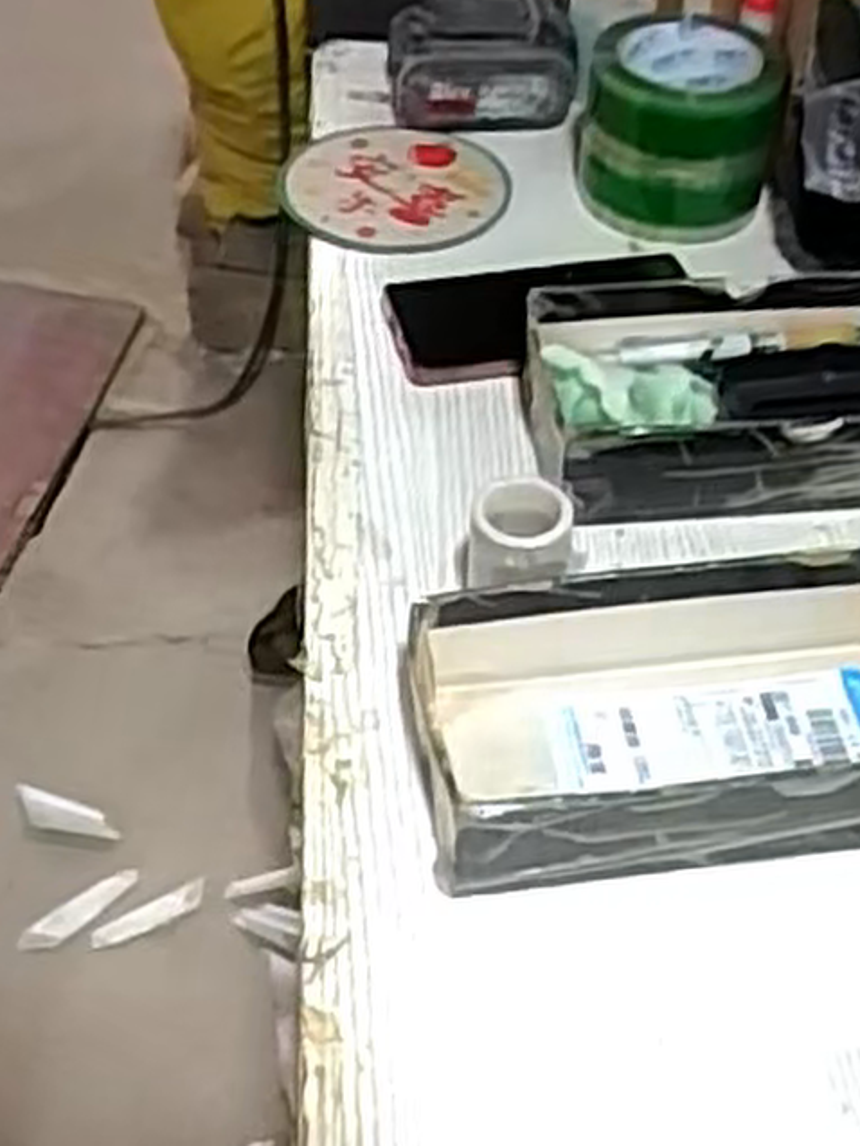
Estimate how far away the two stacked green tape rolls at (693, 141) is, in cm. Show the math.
Endpoints: (680, 15), (680, 241)
Actual size ≈ 13.1 cm
Size in pixels = 241 - 15 = 226 px
Focal length ≈ 1440 px
Distance from the camera = focal length * actual size / size in pixels = 1440 * 13.1 / 226 = 83.5 cm
